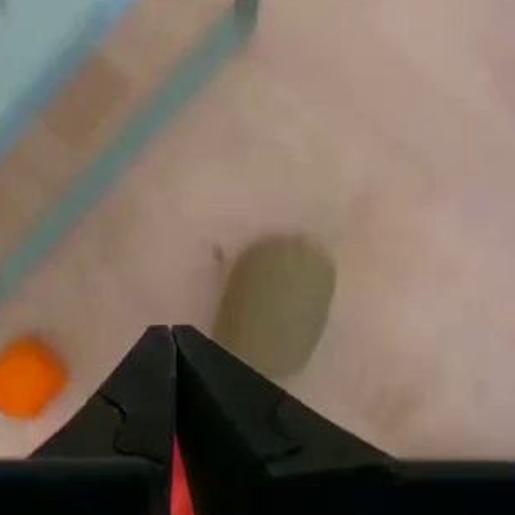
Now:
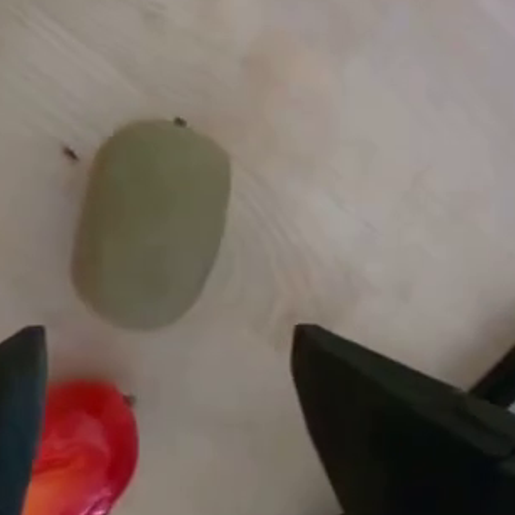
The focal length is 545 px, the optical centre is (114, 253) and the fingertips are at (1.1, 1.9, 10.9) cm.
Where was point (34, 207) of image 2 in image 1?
[188, 288]
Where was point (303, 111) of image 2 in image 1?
[398, 239]
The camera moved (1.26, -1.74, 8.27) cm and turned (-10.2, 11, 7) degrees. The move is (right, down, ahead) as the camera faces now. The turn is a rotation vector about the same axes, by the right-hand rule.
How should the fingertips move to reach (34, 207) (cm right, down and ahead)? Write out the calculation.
In image 1: (188, 288)
Lens distortion: small
Without the rotation = (188, 288) rotated by (10.2, -11, -7) degrees = (81, 188)
Disparity in x = 81 - 34 = 47 px
Pixels from centre = 81 - 114 = -33 px
Depth = (focal length × move right - pixels from centre × move ahead) / disparity = (545 × 1.26 - (-33) × 8.27) / 47 = (686.7 - (-272.91)) / 47 = 959.61 / 47 = 20.4 cm
Right of the camera = (x - centre x) × depth / focal length = (34 - 114) × 20.4 / 545 = -3.0 cm
Down from the camera = (y - centre y) × depth / focal length = (207 - 253) × 20.4 / 545 = -1.7 cm
From the fingertips = (right, down, depth) - fingertips = (-3.0, -1.7, 20.4) - (1.1, 1.9, 10.9) = (-4.1, -3.6, 9.5) cm
Would the fingertips close on that exact spot? no
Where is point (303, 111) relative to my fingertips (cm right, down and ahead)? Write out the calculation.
In image 1: (398, 239)
Lens distortion: small
Without the rotation = (398, 239) rotated by (10.2, -11, -7) degrees = (272, 118)
Disparity in x = 272 - 303 = -31 px
Pixels from centre = 272 - 114 = 158 px
Depth = (focal length × move right - pixels from centre × move ahead) / disparity = (545 × 1.26 - 158 × 8.27) / (-31) = (686.7 - 1306.66) / (-31) = -619.96 / (-31) = 20.0 cm
Right of the camera = (x - centre x) × depth / focal length = (303 - 114) × 20.0 / 545 = 6.9 cm
Down from the camera = (y - centre y) × depth / focal length = (111 - 253) × 20.0 / 545 = -5.2 cm
From the fingertips = (right, down, depth) - fingertips = (6.9, -5.2, 20.0) - (1.1, 1.9, 10.9) = (5.8, -7.1, 9.1) cm
Would the fingertips close on that exact spot? no
